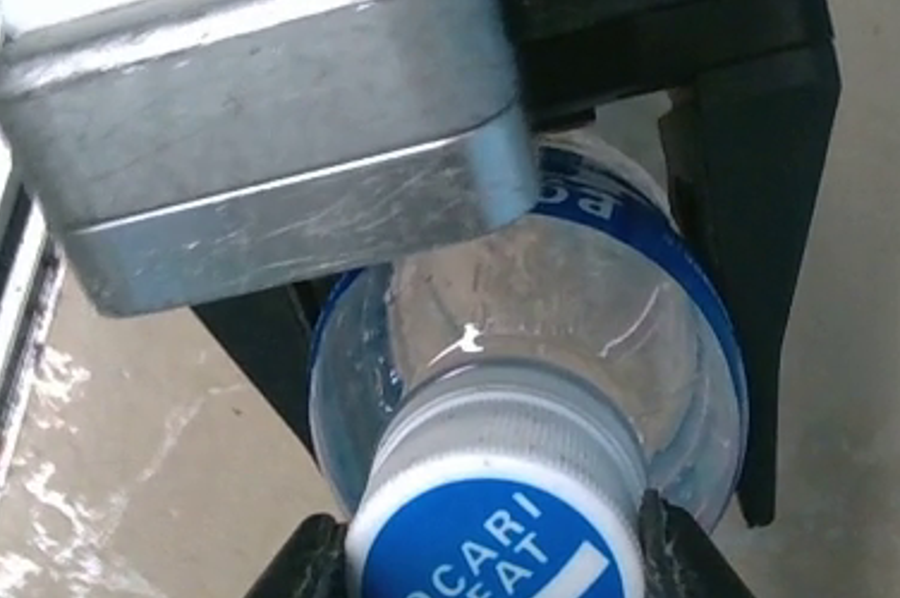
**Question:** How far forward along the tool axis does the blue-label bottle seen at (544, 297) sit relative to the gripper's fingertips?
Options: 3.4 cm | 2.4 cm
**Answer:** 3.4 cm

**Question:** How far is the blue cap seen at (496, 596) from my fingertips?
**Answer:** 1.1 cm

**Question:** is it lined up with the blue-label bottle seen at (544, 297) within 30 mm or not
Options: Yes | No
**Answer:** Yes

